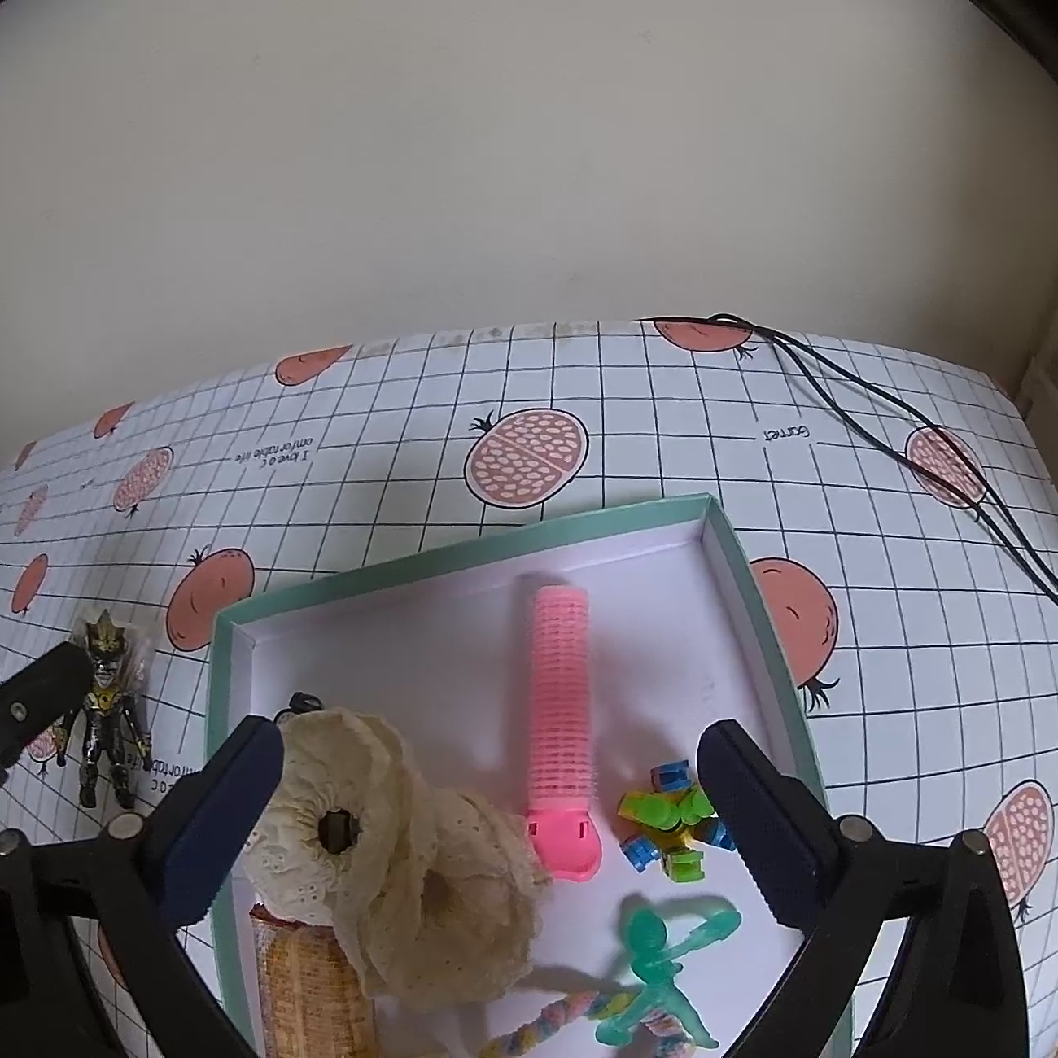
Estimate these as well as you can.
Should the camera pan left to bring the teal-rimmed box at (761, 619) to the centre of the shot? no
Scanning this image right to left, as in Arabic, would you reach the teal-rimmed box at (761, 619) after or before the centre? before
